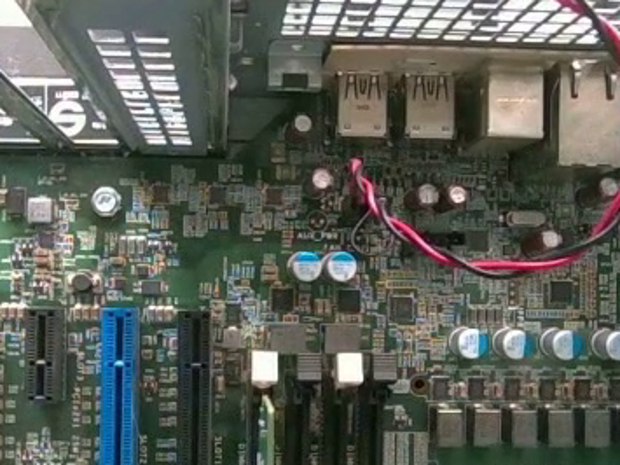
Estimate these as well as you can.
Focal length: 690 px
Operator: Tell me the distance between the camera and the motherboard at (210, 301).
A: 13.1 inches
B: 7.5 inches
Robot: B
Operator: What is the distance between the surface at (131, 107) and the motherboard at (210, 301), measured point to point?
A: 2.7 inches
B: 4.7 inches
Robot: A
Operator: Tell me the distance from the viewpoint to the surface at (131, 107).
A: 17.9 inches
B: 12.1 inches
C: 5.5 inches
D: 8.2 inches
Robot: C
Operator: Not the pixel distance, the real one: how far is the surface at (427, 102) from the surface at (599, 294)?
A: 5.9 inches
B: 3.0 inches
Robot: B
Operator: What's the straight distance from the surface at (470, 252) over to the surface at (578, 371)?
A: 6.1 inches
B: 3.3 inches
C: 11.2 inches
D: 1.8 inches
Robot: D
Operator: Tell me how far it is between the surface at (53, 34) and the surface at (0, 235).
A: 11.0 inches
B: 4.0 inches
C: 6.7 inches
D: 2.4 inches
Robot: B
Operator: the depth at the surface at (427, 102)?
A: 4.8 inches
B: 11.1 inches
C: 7.3 inches
Robot: C
